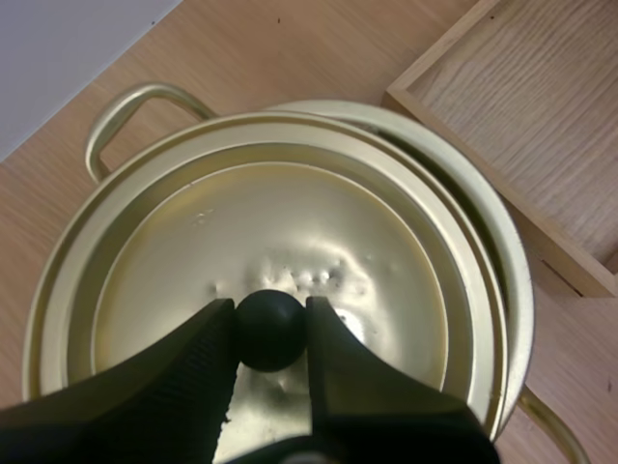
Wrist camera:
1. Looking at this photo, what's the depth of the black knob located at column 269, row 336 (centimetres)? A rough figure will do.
The camera is 12 centimetres from the black knob located at column 269, row 336.
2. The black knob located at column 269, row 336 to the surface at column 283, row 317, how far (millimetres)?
About 8 millimetres.
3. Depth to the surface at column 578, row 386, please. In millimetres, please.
Close to 204 millimetres.
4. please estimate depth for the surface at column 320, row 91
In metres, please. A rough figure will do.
0.23 metres, roughly.
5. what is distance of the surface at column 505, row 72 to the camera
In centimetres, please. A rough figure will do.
Depth: 22 centimetres.
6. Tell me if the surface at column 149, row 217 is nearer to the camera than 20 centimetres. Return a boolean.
True
